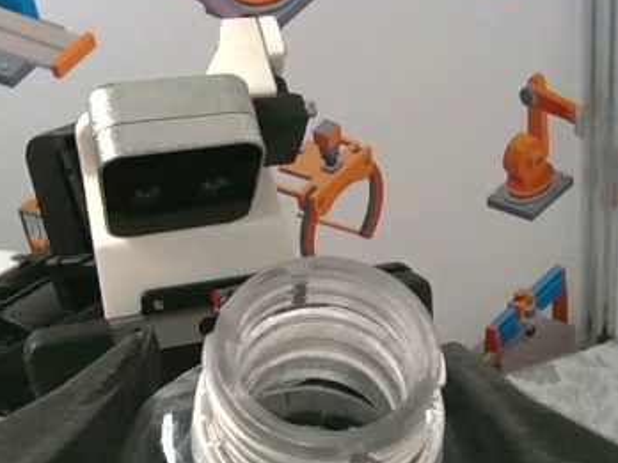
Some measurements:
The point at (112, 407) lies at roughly 4.0 in from the camera.
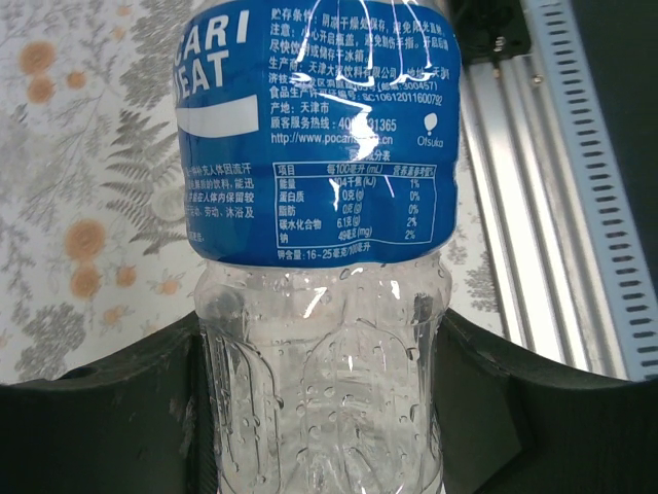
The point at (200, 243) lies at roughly 3.2 in from the camera.
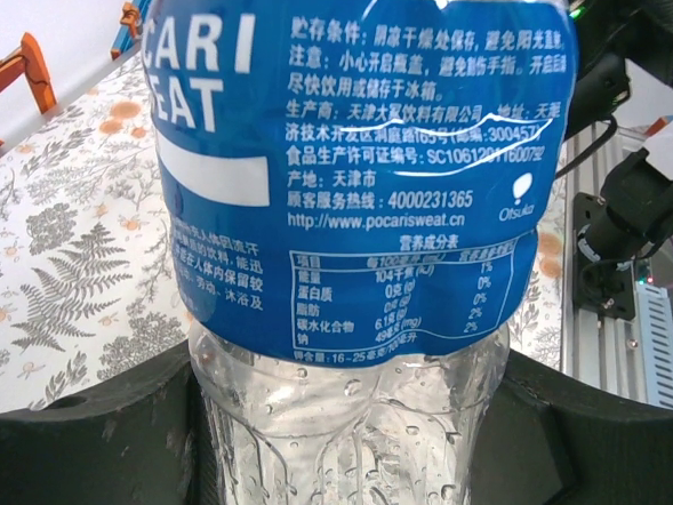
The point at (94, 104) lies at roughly 25.2 in from the camera.
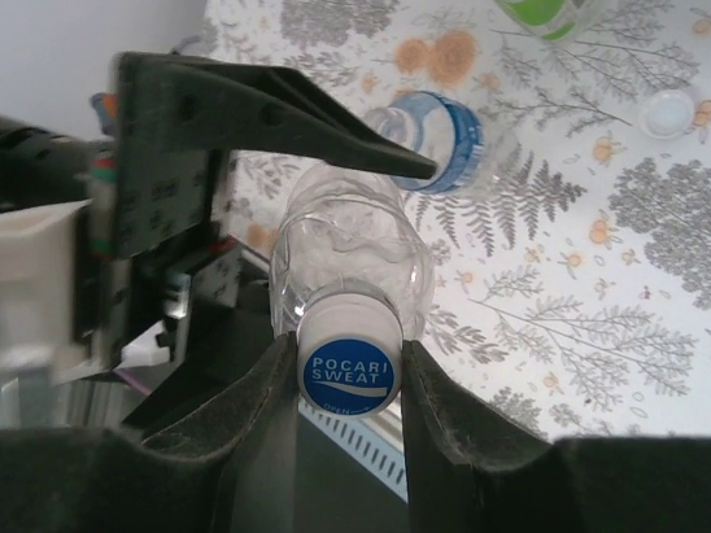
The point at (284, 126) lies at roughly 6.8 in from the camera.
